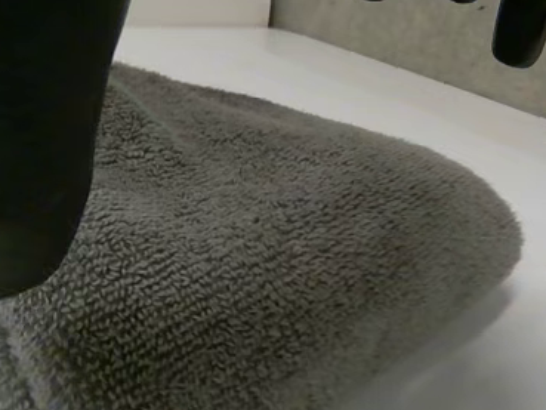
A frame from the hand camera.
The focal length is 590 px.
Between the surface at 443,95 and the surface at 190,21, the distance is 39.0cm.
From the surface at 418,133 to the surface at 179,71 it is 28.7cm.
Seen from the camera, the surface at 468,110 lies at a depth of 64.1cm.
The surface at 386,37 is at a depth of 78.4cm.
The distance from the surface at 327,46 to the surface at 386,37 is 9.1cm.
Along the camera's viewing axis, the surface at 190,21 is 86.2cm out.
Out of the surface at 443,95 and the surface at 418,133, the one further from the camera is the surface at 443,95.
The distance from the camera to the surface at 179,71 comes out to 68.4cm.
